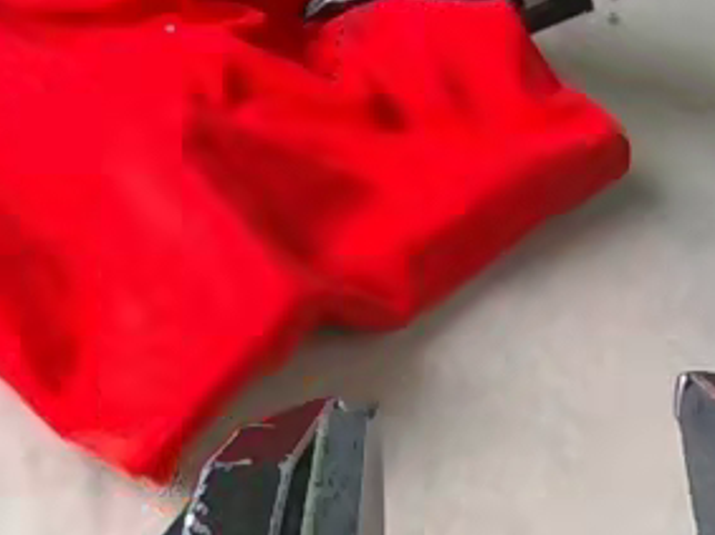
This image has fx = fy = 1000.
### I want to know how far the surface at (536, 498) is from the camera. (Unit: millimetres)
220 millimetres, roughly.

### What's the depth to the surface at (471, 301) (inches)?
10.6 inches, roughly.

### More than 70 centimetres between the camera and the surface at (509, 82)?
No.

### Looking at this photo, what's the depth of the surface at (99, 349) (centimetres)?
19.8 centimetres or so.

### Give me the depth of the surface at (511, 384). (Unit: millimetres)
I'd estimate 248 millimetres.

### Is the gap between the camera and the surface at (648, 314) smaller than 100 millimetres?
No.

